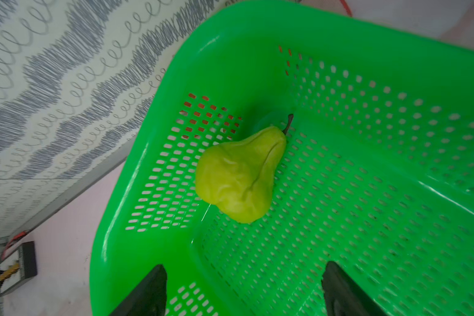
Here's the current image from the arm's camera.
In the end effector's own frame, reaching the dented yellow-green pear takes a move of zero centimetres left, one centimetre up and seven centimetres forward.
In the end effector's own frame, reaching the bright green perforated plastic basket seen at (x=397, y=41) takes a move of seven centimetres right, nine centimetres up and four centimetres forward.
